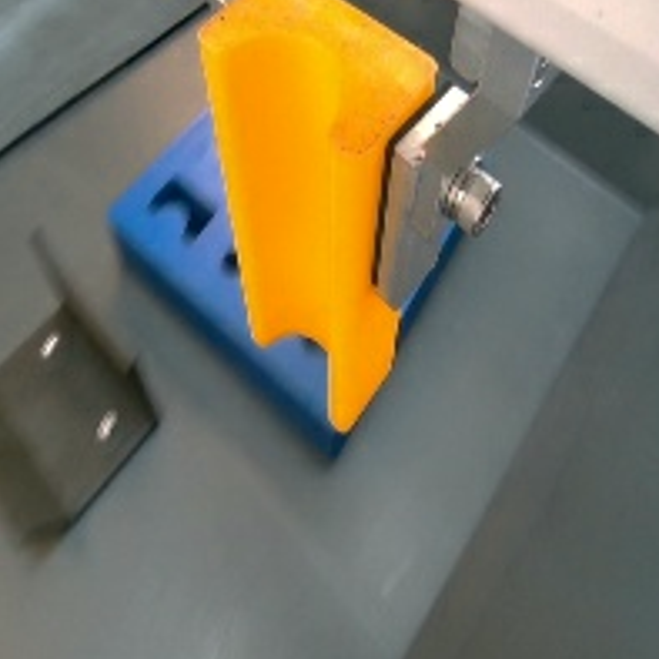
### is the spot at (x=493, y=486) nearer to camera compared to the spot at (x=409, y=245)
No.

### is the spot at (x=28, y=162) nearer to camera compared to the spot at (x=215, y=379)
No.

### is the spot at (x=573, y=165) nearer to camera compared to the spot at (x=520, y=480)
No.

### What's the depth of the spot at (x=600, y=543) in this frame?
About 308 mm.

